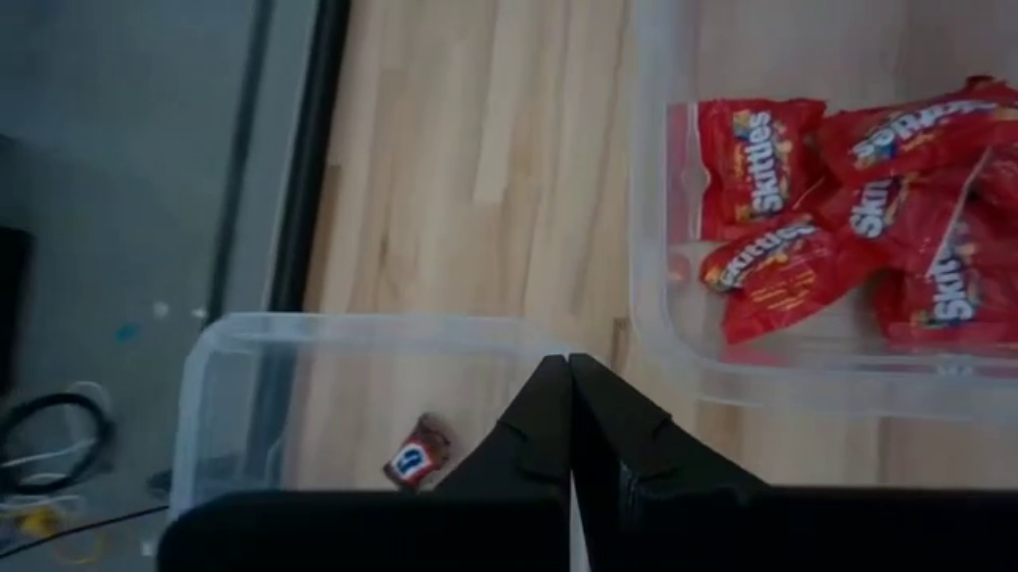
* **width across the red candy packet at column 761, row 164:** 6 centimetres
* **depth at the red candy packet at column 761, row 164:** 29 centimetres
